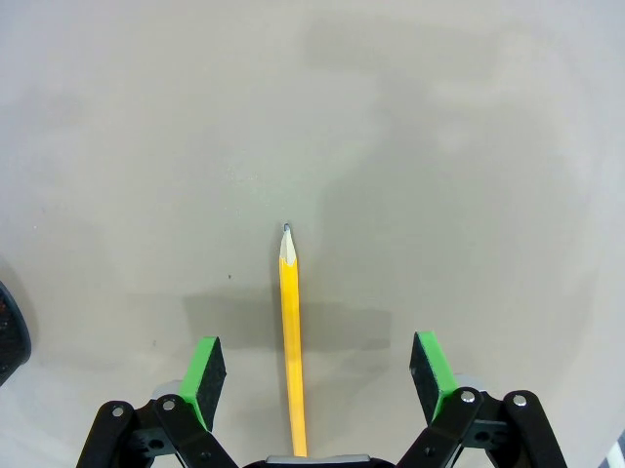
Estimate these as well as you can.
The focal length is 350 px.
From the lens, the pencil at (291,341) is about 16.0 centimeters away.
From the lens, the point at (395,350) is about 16.7 centimeters away.
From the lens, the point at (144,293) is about 16.0 centimeters away.
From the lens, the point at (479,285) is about 15.4 centimeters away.
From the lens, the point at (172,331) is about 16.7 centimeters away.
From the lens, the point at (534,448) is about 6.7 centimeters away.
